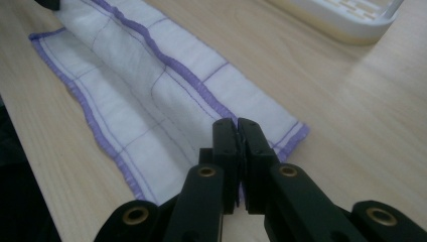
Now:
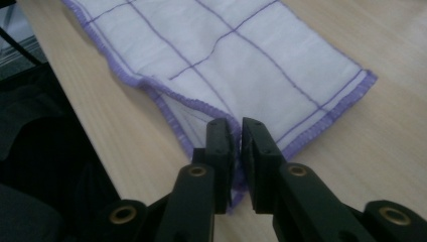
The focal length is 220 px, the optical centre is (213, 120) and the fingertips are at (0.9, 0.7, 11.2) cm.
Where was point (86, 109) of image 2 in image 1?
[44, 170]
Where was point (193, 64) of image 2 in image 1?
[159, 121]
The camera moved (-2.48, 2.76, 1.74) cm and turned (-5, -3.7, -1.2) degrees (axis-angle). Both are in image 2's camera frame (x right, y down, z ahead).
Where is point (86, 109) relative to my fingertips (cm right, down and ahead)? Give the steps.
Match in image 1: (44, 170)
Lens distortion: small
Without the rotation = (44, 170) rotated by (5, 3.7, 1.2) degrees = (67, 145)
Disparity in y = 145 - 109 = 36 px
Pixels from centre = 145 - 120 = 25 px
Depth = (focal length * move down - pixels from centre * move ahead) / disparity = (220 * 2.76 - 25 * 1.74) / 36 = (607.2 - 43.5) / 36 = 563.7 / 36 = 15.7 cm
Right of the camera = (x - centre x) * depth / focal length = (86 - 213) * 15.7 / 220 = -9.1 cm
Down from the camera = (y - centre y) * depth / focal length = (109 - 120) * 15.7 / 220 = -0.8 cm
From the fingertips = (right, down, depth) - fingertips = (-9.1, -0.8, 15.7) - (0.9, 0.7, 11.2) = (-10.0, -1.5, 4.5) cm
Between the fingers? no
